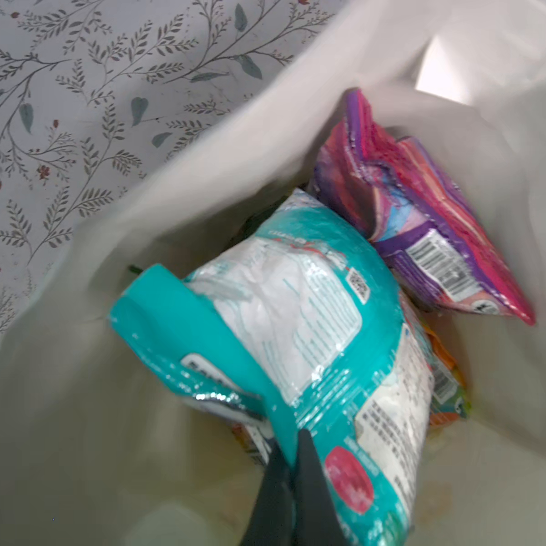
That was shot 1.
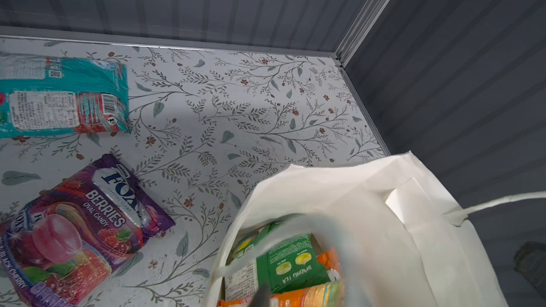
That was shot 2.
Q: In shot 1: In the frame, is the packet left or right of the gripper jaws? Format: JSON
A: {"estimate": "right"}
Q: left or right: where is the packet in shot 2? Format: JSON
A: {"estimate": "left"}
